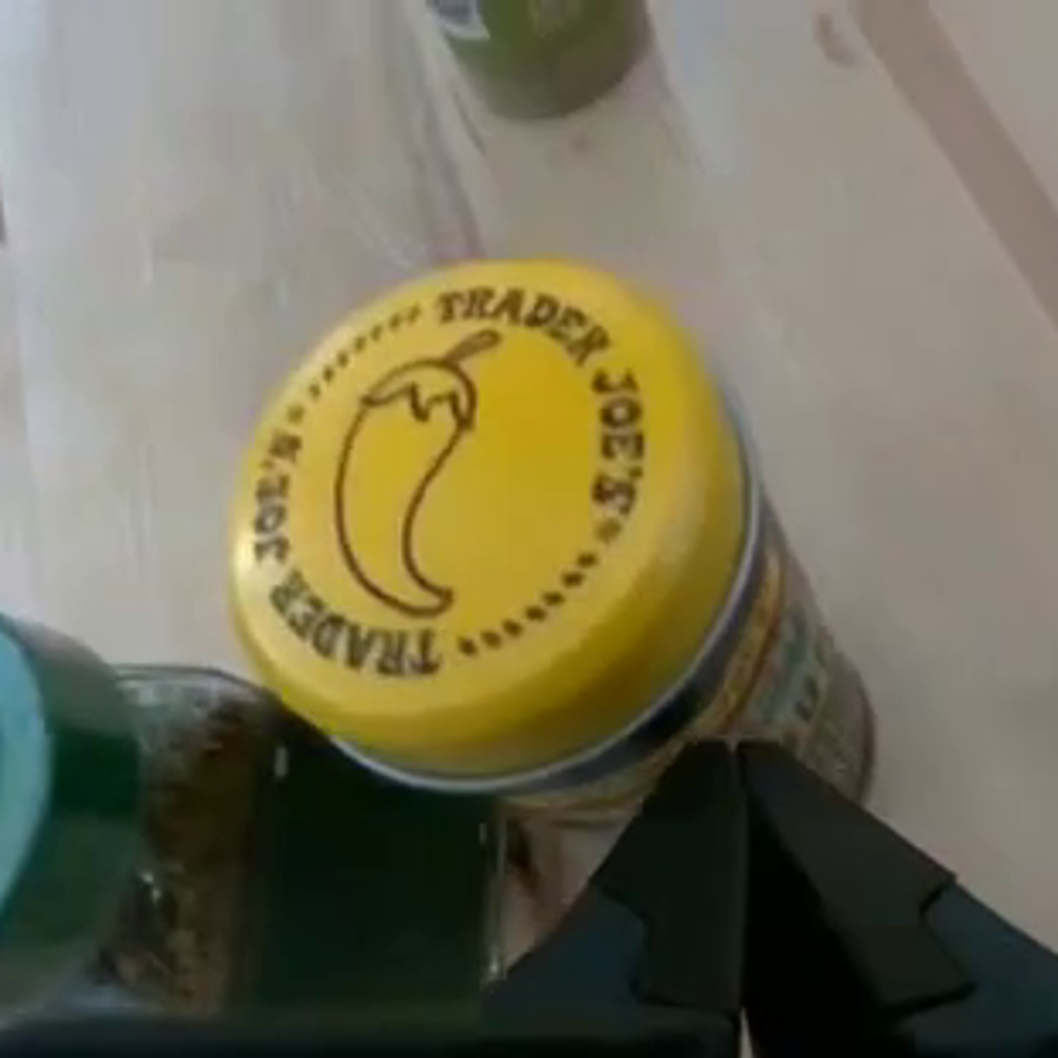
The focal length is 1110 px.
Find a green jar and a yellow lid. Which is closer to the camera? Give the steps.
Green jar: at (549, 52), depth ~ 24.7 cm
Yellow lid: at (488, 525), depth ~ 9.8 cm
Comparison: 9.8 < 24.7
Answer: yellow lid
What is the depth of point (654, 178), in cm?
24.4
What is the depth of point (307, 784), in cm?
14.6
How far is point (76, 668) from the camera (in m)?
0.116
